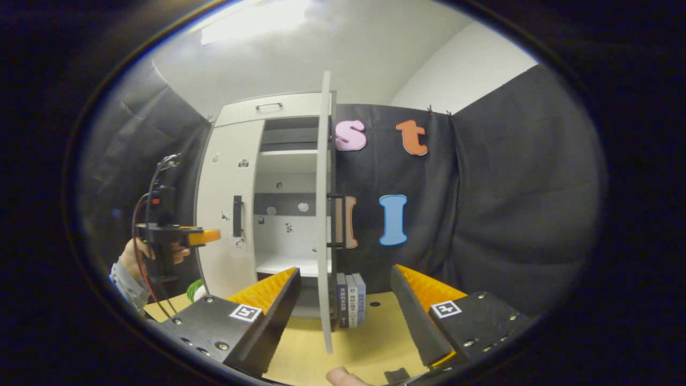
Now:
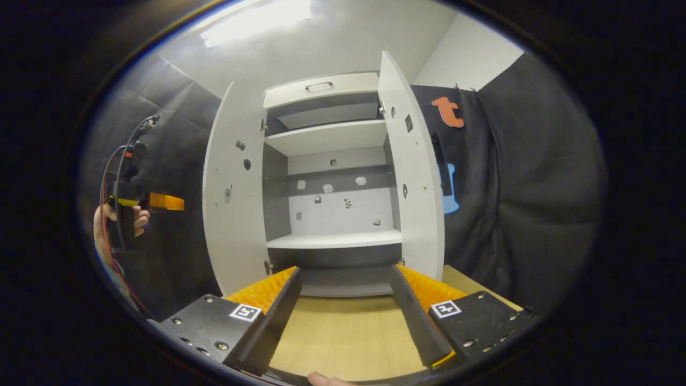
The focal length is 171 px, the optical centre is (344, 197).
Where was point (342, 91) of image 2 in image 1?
[291, 114]
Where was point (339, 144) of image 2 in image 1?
[284, 168]
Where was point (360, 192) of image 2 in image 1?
[302, 218]
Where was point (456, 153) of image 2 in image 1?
[411, 183]
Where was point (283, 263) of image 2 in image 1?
hidden
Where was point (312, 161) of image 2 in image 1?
[259, 181]
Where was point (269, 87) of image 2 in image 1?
[227, 104]
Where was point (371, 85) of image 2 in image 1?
[321, 109]
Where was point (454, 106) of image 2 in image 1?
[421, 131]
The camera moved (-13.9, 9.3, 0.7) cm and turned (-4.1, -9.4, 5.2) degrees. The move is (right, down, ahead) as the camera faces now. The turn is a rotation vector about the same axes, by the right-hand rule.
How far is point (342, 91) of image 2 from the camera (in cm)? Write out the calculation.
In image 1: (291, 114)
Lens distortion: too large to triangulate
Depth ≈ 54.0 cm
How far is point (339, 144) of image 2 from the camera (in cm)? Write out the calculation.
In image 1: (284, 168)
Lens distortion: too large to triangulate
Depth ≈ 72.9 cm
